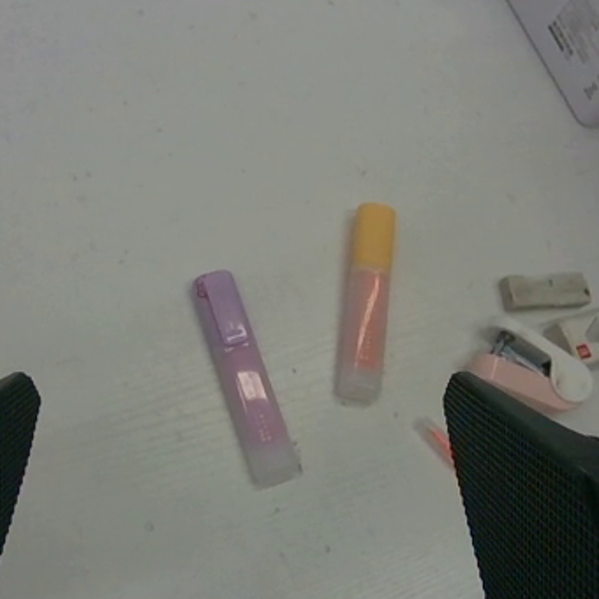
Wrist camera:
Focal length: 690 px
Input: Would a sideways shift to the camera's right take the gripper toward or away from the orange highlighter at (374, 231)?
[A] away from
[B] toward
Output: [B]
Input: If I crop a thin strip at a time from the right side, which of the orange highlighter at (374, 231) or the lilac highlighter at (268, 450) stays in the picture longer?
[A] the lilac highlighter
[B] the orange highlighter
Output: [A]
